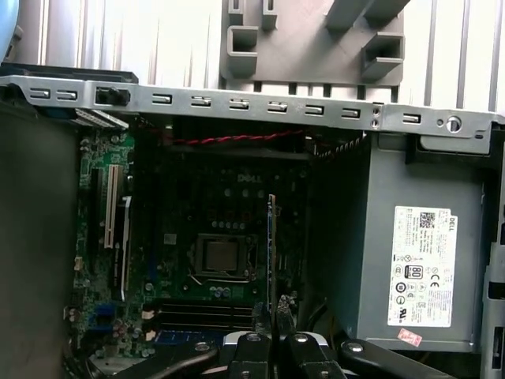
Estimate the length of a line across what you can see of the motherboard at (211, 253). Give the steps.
Actual span ~ 24.3 cm
Edge pixels: (76, 241), (302, 261)
Span in pixels = sqrt((302 - 76)**2 + (261 - 241)**2) = 227 px
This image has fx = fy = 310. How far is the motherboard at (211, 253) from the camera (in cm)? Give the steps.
Distance = focal length * actual span / span in pixels = 310 * 24.3 / 227 = 33.2 cm
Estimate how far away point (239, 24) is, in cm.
33.6
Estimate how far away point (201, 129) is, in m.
0.20
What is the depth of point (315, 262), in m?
0.32
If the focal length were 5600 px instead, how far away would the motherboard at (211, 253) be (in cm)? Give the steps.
Distance = focal length * actual span / span in pixels = 5600 * 24.3 / 227 = 599.5 cm
